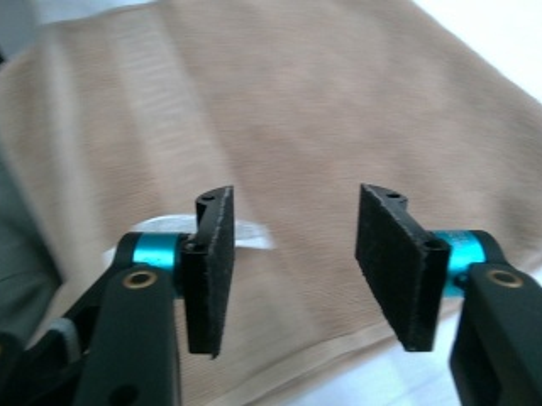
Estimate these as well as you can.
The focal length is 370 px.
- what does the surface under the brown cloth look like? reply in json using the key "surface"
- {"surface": "pale, whitish surface"}
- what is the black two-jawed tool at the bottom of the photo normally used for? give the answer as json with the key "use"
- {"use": "gripping and picking up objects"}
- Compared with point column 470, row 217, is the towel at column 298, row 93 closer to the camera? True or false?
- False
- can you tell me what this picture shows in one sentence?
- an open black gripper with shiny blue-teal bands is held over a brown cloth that has paler stripes, with something white partly hidden behind the left jaw.
